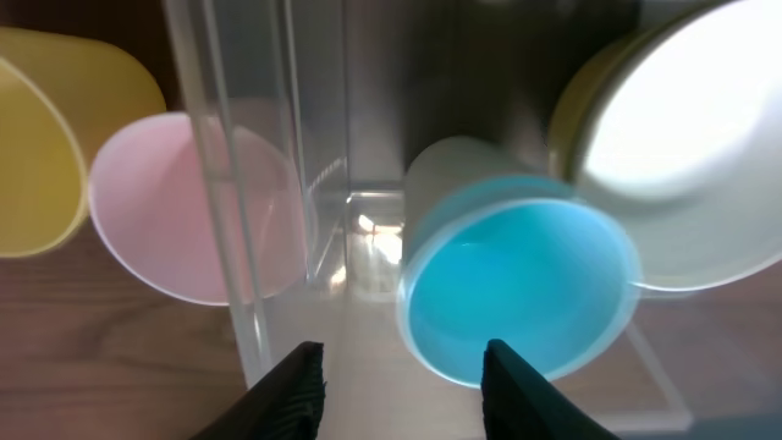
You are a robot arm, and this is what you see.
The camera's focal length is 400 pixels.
Left or right: which direction should I push the pink bowl @ [148, 193] to close its gap with the photo's centre line?
Options: left | right
Answer:
right
If someone looks at this photo as it is, which side, left or right, should they search for the yellow bowl @ [77, 87]?
Options: left | right
Answer:
left
